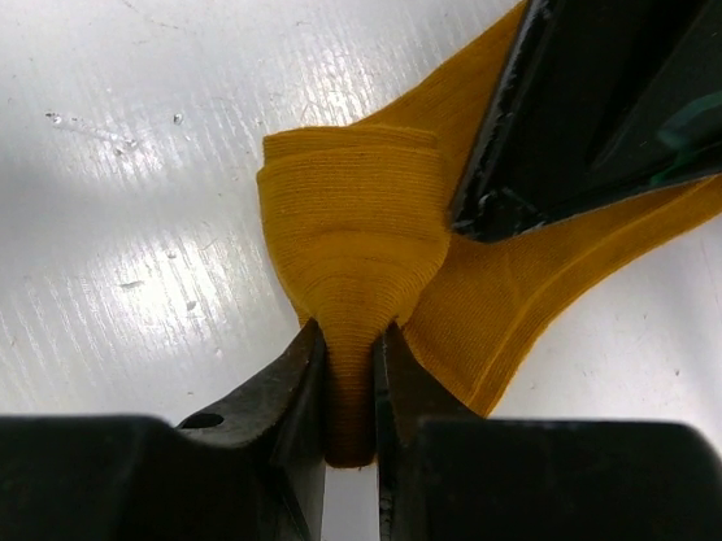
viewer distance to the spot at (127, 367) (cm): 15.4
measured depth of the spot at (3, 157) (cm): 15.3
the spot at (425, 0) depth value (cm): 16.7
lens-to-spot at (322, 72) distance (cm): 16.3
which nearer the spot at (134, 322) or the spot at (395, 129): spot at (395, 129)
